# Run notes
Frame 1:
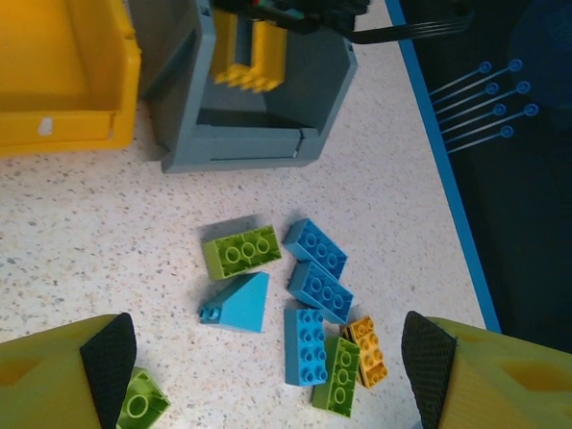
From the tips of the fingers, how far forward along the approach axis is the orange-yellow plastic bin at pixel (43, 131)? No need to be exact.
That'd be 15 centimetres.
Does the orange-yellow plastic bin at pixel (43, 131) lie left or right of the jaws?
I'm going with left.
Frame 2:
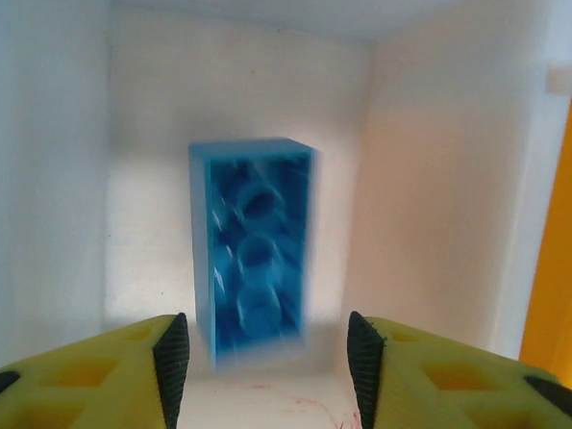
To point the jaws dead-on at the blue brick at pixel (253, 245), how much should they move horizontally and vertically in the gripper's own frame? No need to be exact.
You'd go 1 centimetre left and 1 centimetre up.
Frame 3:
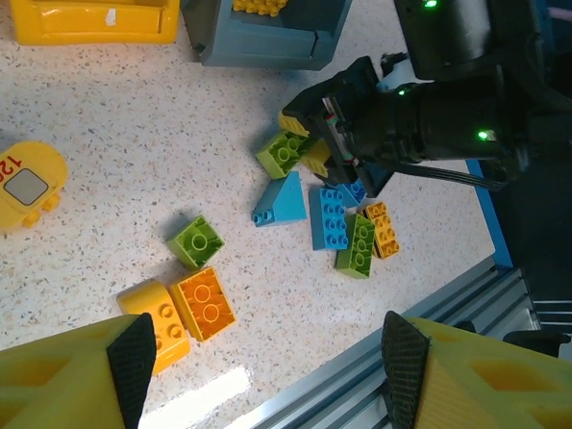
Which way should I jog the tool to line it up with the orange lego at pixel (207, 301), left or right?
Left for the orange lego at pixel (207, 301).
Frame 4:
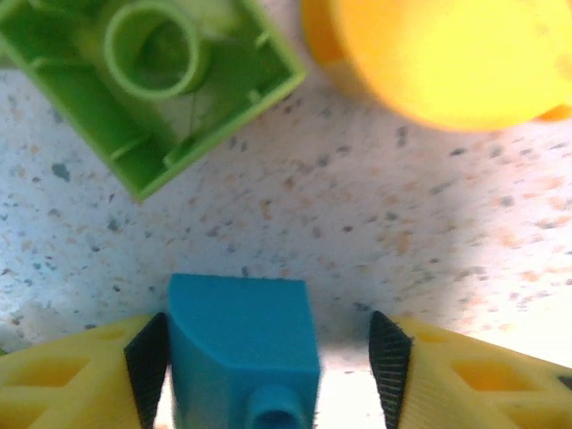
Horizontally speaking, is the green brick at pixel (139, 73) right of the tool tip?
no
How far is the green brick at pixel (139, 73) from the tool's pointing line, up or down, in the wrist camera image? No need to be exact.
Estimate: 6 centimetres up.
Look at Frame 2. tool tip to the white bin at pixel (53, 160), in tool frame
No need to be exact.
7 centimetres left, 3 centimetres up and 4 centimetres forward, relative to the hand.
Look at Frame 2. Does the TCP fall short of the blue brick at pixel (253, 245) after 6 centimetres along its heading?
no
